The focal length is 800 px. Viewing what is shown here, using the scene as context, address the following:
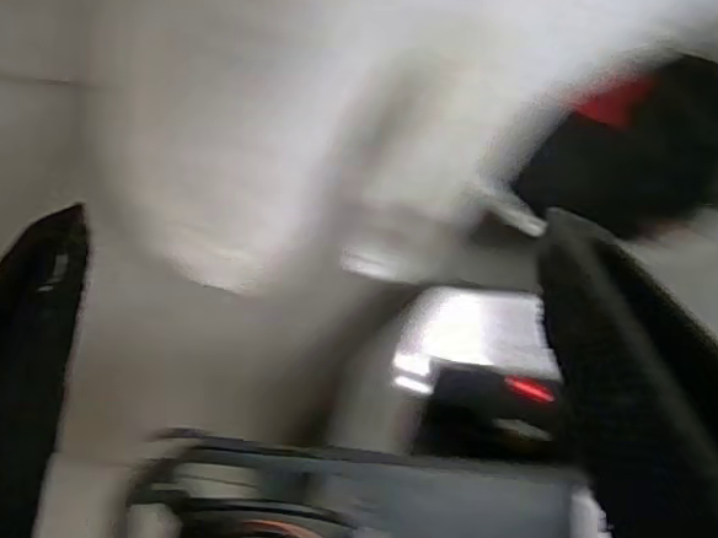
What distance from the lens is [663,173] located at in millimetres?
1050

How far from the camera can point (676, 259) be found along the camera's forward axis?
1.333 metres

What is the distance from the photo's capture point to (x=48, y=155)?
3.886ft

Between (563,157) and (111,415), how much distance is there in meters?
0.727

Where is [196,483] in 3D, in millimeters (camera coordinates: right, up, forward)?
(-82, -108, 392)

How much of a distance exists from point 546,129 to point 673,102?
0.559 ft

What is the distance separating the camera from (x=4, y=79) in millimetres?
1181

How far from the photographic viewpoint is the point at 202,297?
119.5cm

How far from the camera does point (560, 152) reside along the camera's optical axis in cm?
101.6

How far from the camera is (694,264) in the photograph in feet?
4.413

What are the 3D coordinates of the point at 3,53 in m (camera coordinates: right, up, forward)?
(-0.560, 0.341, 1.185)

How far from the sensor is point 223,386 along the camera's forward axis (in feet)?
3.920

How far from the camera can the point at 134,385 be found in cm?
117.0

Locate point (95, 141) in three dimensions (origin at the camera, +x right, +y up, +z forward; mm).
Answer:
(-401, 194, 1167)
